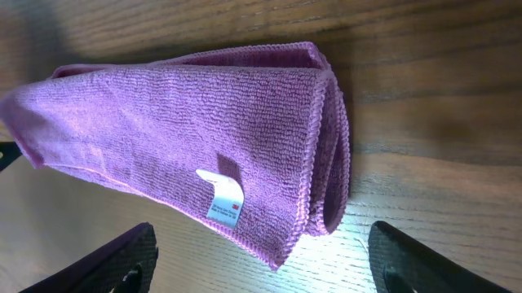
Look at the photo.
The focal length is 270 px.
lateral correction for the white tag at (223, 212):
left
the cloth at (232, 112) lateral position vs fingertips (meters; use signs: + is right):
-0.012
forward gap from the gripper tips along the gripper's pointing direction to the cloth at (232, 112) (meters):
0.047
